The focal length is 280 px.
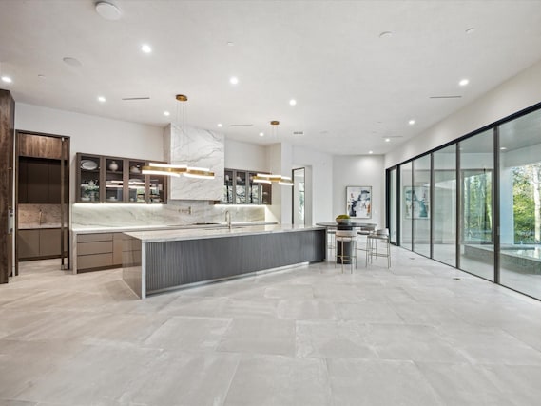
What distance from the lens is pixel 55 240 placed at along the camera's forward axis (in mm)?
7128

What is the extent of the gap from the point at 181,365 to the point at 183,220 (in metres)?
5.43

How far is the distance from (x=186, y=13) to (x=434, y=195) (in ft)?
21.5

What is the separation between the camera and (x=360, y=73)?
168 inches

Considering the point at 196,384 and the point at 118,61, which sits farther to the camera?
the point at 118,61

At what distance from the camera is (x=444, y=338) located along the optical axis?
281 cm

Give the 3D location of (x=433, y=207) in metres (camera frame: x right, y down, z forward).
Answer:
(4.03, 0.12, 7.01)

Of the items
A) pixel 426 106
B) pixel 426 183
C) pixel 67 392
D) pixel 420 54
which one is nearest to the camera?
pixel 67 392

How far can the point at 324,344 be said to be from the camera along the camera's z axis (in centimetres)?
269

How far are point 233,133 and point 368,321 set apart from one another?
6.08 meters

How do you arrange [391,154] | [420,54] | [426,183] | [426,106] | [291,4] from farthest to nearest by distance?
[391,154], [426,183], [426,106], [420,54], [291,4]

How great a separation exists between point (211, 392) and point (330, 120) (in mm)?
5997

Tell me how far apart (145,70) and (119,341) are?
362cm

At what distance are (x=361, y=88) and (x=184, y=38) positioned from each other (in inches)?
117

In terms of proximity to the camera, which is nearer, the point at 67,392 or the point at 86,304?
the point at 67,392

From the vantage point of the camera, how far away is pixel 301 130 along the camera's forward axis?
7.61 metres

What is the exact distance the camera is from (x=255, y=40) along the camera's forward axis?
3428 millimetres

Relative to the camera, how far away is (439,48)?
11.6 ft

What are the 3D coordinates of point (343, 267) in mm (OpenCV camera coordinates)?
(1537, 1354, 5947)

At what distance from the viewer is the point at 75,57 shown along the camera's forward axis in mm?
3872

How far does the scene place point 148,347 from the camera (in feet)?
8.68

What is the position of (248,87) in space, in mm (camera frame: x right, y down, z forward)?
(-365, -1949, 4786)

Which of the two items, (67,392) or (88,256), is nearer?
(67,392)
